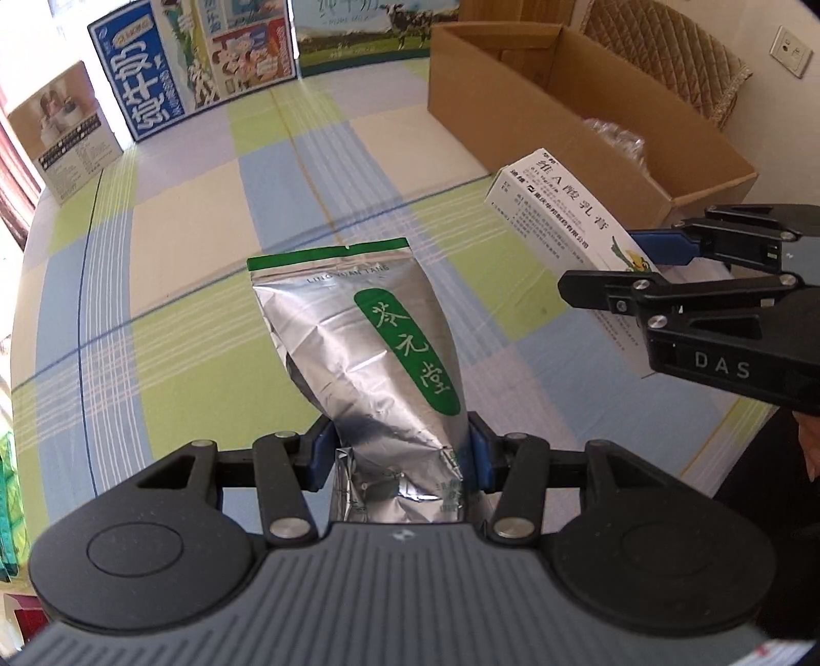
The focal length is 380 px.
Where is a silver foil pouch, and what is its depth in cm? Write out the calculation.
Location: (360, 331)
Opposite edges: (313, 403), (455, 355)
Apparent size = √((455 - 313)² + (403 - 355)²) = 150 px
Physical size ≈ 5.6 cm
Depth = focal length × physical size / apparent size = 380 × 5.6 / 150 = 14.2 cm
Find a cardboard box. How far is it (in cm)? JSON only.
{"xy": [511, 88], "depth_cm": 28.4}
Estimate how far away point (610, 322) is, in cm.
16.4
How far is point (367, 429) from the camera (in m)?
0.121
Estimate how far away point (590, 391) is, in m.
0.269
